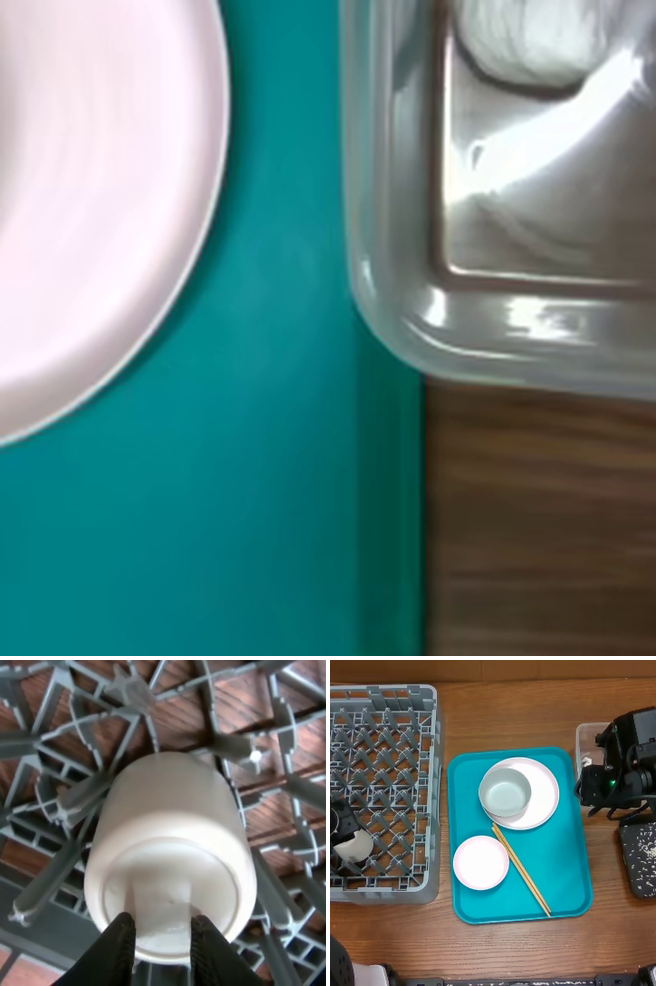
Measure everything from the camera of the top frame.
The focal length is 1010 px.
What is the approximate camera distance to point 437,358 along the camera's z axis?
0.17 m

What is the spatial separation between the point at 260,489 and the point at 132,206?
8.4cm

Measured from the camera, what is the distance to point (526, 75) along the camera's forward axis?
243 millimetres

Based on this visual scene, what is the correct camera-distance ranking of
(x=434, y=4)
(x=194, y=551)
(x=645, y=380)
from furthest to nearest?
1. (x=194, y=551)
2. (x=434, y=4)
3. (x=645, y=380)

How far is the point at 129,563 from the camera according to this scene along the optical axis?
280mm

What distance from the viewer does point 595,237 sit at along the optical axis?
263 mm

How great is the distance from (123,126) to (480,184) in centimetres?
9.3

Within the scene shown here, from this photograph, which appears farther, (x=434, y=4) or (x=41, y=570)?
(x=41, y=570)

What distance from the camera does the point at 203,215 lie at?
0.26 m

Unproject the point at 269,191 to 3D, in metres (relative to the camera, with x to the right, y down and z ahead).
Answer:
(-0.016, -0.036, 0.269)

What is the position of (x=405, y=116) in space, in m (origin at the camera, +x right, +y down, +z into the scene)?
(0.018, -0.052, 0.257)

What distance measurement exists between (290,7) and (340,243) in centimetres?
6.2

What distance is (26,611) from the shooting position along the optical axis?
0.28m

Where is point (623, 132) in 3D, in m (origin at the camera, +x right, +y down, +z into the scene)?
(0.068, -0.047, 0.260)

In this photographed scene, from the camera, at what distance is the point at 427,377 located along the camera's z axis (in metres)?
0.27

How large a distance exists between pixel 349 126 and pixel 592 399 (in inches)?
4.95

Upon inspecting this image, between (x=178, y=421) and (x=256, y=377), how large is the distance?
2.5 centimetres

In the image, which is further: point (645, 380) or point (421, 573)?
point (421, 573)

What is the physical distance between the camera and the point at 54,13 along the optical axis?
26.8 cm

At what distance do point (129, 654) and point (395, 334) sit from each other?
6.26 inches

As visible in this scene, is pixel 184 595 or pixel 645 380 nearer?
pixel 645 380

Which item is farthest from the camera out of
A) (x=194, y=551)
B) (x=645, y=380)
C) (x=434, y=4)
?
(x=194, y=551)

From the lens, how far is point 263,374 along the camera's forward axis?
10.72 inches
